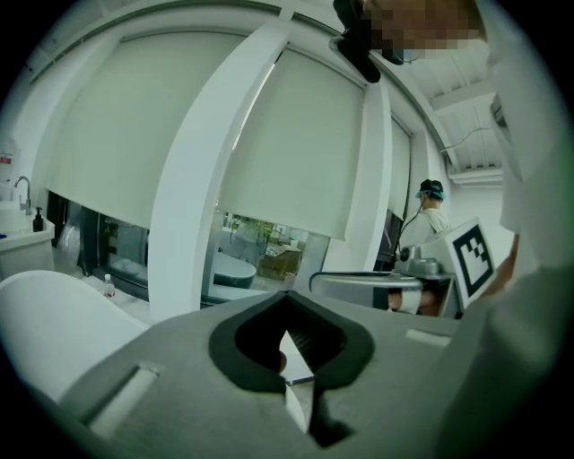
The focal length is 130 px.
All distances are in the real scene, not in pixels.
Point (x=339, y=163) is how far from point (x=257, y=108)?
About 59.7 centimetres

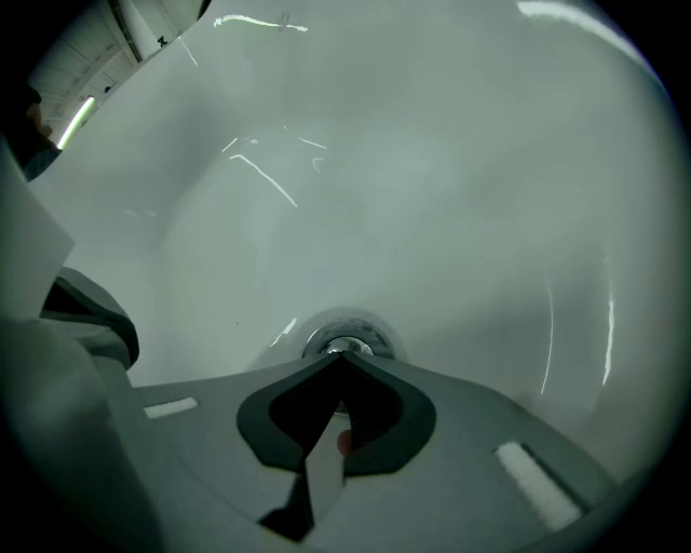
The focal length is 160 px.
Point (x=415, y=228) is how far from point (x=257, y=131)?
About 40.7 centimetres

